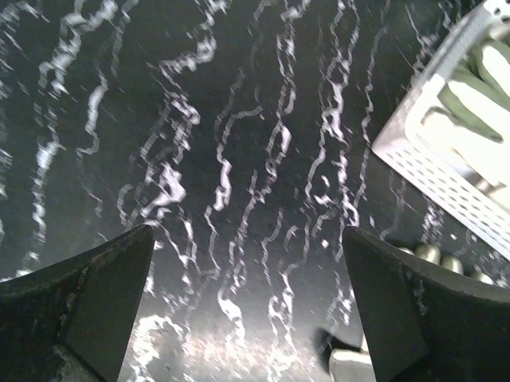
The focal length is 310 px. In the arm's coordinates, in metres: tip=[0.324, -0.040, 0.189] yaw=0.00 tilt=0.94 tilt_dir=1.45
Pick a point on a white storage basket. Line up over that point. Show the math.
White storage basket: pixel (397, 145)
Where the gripper would land: (222, 222)
Error right in the image ≈ 0.160 m
Error up in the image ≈ 0.075 m
Image right, in the arm's axes = (cos(yaw), sin(yaw)) = (cos(0.00), sin(0.00)) = (1.000, 0.000)
Image up, in the arm's axes = (-sin(yaw), cos(yaw)) = (0.000, 1.000)
Move = error right × image right + error up × image up = 0.160 × (1.000, 0.000) + 0.075 × (0.000, 1.000) = (0.160, 0.075) m
New position = tip + move = (0.324, -0.040) + (0.160, 0.075) = (0.484, 0.035) m
Distance to move = √(0.160² + 0.075²) = 0.177 m
Lined up before moving (within 0.02 m)? 0.177 ≥ 0.02, so no
